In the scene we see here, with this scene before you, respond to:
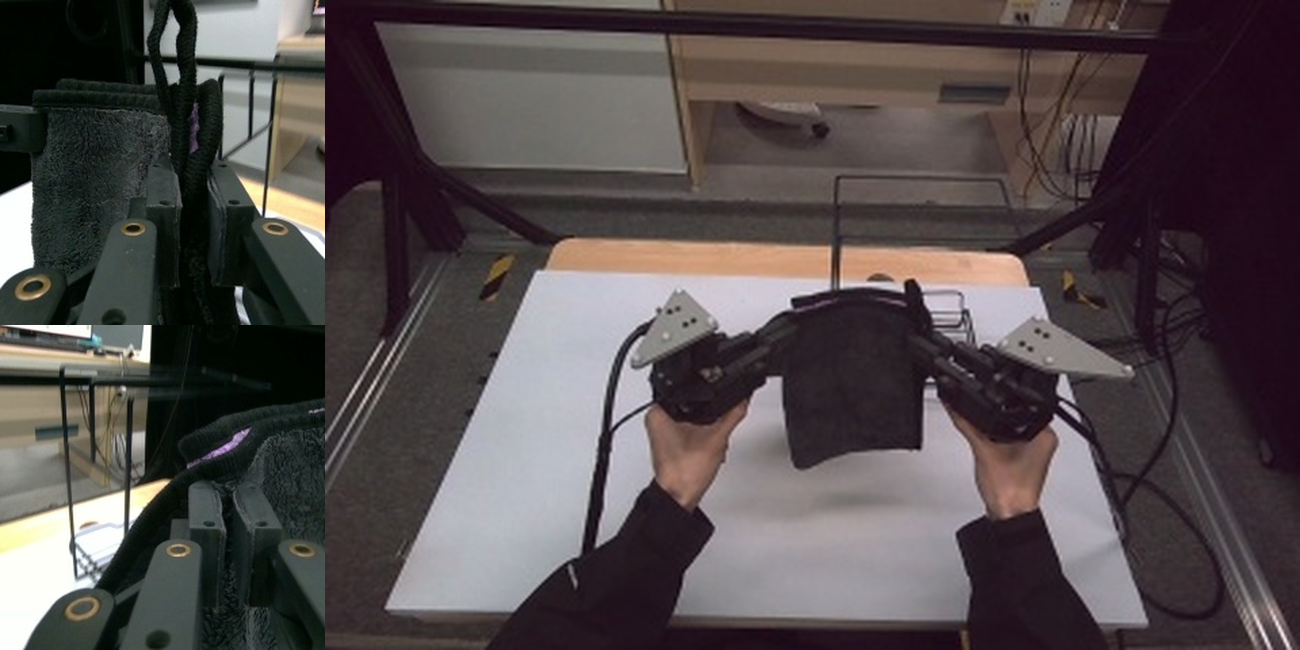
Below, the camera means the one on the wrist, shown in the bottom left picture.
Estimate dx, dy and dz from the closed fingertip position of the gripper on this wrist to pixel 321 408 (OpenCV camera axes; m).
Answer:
(0.061, -0.048, 0.034)

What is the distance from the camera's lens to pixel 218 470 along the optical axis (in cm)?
11.0

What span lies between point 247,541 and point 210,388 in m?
1.40

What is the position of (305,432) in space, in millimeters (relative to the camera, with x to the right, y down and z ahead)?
(73, -28, 143)

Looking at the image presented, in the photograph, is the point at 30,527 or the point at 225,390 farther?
the point at 225,390

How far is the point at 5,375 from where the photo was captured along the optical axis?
0.94 meters

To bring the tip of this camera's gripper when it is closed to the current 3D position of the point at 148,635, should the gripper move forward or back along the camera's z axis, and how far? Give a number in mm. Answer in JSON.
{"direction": "back", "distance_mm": 64}

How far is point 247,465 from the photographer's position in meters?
0.12

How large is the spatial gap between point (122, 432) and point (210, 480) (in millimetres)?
1623

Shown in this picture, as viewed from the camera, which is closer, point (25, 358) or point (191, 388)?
point (25, 358)

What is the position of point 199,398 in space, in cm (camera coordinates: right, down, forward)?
(18.4, -43.2, 141.5)

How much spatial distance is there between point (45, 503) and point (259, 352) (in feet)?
4.14

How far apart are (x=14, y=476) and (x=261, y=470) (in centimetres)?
187.8

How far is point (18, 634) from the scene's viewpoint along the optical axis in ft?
1.05

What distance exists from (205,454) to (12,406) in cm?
140.8

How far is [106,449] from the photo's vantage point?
1.66 metres

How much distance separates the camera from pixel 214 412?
4.637 feet

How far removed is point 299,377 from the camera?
1096 mm

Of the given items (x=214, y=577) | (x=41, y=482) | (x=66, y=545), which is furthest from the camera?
(x=41, y=482)

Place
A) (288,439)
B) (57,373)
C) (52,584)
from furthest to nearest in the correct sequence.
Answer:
(57,373) → (52,584) → (288,439)

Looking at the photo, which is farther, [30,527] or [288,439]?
[30,527]

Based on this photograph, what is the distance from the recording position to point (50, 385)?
1.04 meters

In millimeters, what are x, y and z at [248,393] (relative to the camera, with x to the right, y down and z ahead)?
(388, -423, 1284)

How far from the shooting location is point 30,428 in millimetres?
1404

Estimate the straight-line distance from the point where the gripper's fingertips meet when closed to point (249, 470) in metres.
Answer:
0.02

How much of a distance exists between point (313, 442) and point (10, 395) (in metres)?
1.40

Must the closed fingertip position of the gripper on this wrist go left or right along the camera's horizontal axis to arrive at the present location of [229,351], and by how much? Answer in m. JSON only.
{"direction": "right", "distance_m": 0.285}
